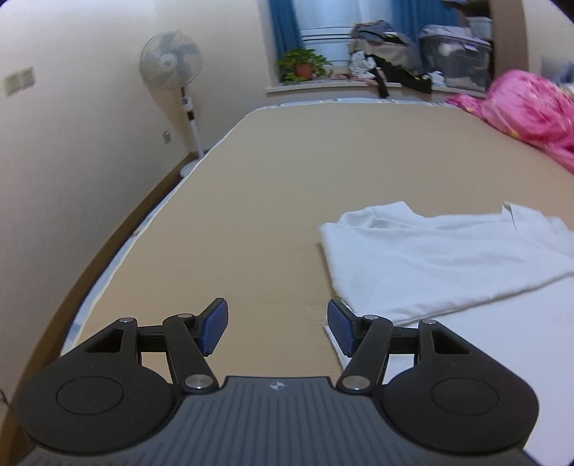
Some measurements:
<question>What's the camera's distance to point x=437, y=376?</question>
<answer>5.5cm.</answer>
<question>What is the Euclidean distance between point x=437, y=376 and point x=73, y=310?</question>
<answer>162.6cm.</answer>
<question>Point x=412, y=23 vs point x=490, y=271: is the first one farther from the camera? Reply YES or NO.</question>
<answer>YES.</answer>
